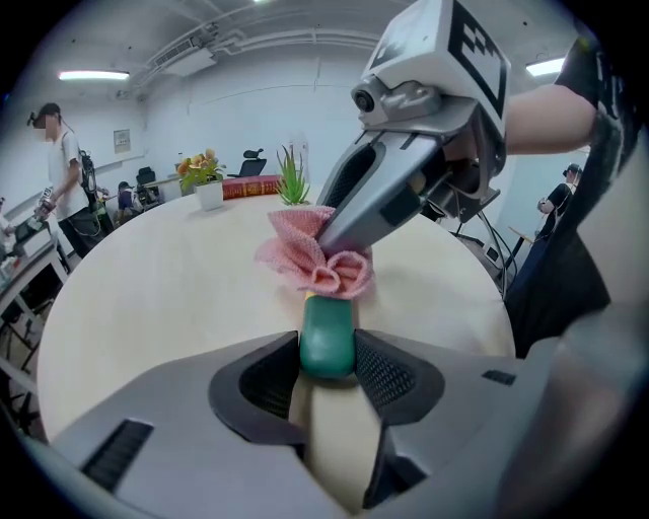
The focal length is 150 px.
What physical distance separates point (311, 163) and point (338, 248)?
106.46 inches

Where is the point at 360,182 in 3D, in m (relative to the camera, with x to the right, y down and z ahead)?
(0.023, -0.048, 0.091)

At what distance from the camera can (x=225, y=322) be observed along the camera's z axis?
11.8 cm

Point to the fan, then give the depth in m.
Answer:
(328,335), 0.105 m

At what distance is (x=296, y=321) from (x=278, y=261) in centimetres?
5.7

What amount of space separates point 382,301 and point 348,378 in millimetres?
87

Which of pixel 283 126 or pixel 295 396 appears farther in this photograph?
pixel 283 126

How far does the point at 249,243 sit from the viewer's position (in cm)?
22.7

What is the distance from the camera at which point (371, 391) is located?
82 mm

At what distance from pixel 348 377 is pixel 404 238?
0.276m

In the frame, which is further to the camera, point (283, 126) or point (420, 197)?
point (283, 126)

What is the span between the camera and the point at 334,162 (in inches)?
89.28

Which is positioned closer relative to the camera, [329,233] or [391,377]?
[391,377]

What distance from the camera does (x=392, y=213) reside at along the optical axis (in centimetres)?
8.4

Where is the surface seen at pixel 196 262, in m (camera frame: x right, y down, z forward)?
(-0.179, 0.005, 0.179)

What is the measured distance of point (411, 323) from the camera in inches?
5.26

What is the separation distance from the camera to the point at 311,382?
0.090 m

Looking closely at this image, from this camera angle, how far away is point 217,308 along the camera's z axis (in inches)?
5.04
